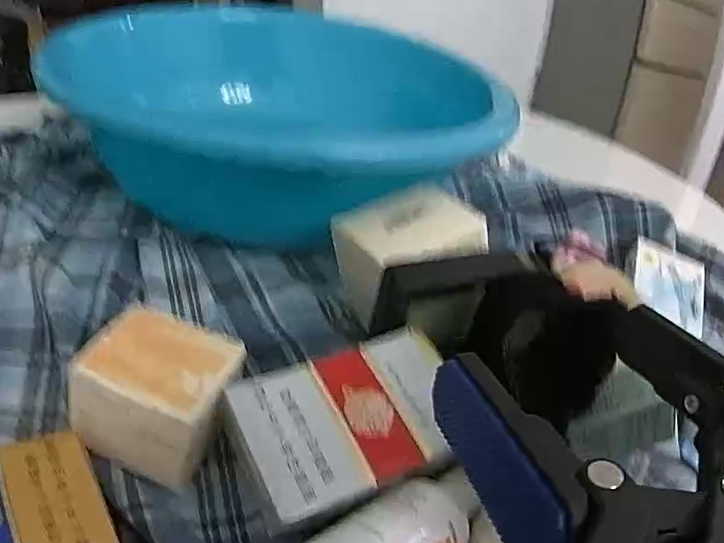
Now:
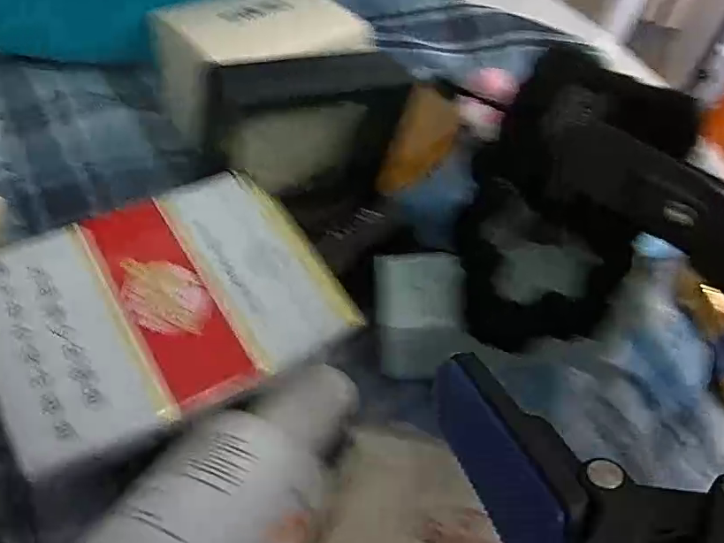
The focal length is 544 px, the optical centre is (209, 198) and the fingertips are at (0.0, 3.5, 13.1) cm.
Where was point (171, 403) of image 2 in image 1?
[372, 478]
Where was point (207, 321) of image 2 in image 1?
[394, 427]
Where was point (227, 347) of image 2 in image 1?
[406, 444]
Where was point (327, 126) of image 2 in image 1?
[463, 303]
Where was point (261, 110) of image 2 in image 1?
[420, 296]
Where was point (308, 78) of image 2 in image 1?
[450, 272]
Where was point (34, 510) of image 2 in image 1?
out of view
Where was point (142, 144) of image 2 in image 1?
[319, 314]
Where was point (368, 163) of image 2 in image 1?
[490, 324]
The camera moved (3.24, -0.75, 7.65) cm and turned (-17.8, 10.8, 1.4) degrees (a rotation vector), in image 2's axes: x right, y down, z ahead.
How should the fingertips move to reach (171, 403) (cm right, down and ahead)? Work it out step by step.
Same point in image 1: (372, 478)
Lens distortion: too large to triangulate
Depth ≈ 11.3 cm
Right of the camera ≈ -0.8 cm
Down from the camera ≈ 4.5 cm
From the fingertips = (right, down, depth) - fingertips = (-0.8, 4.5, 11.3) - (0.0, 3.5, 13.1) = (-0.8, 1.0, -1.8) cm
Would closing now pinch that exact spot? yes
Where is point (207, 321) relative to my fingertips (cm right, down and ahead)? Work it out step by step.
Same point in image 1: (394, 427)
Lens distortion: too large to triangulate
Depth ≈ 12.5 cm
Right of the camera = (x - centre x) · depth / focal length = (207 - 209) · 12.5 / 544 = 0.0 cm
Down from the camera = (y - centre y) · depth / focal length = (321 - 198) · 12.5 / 544 = 2.8 cm
From the fingertips = (right, down, depth) - fingertips = (0.0, 2.8, 12.5) - (0.0, 3.5, 13.1) = (0.0, -0.7, -0.6) cm
Would closing now pinch that exact spot? yes
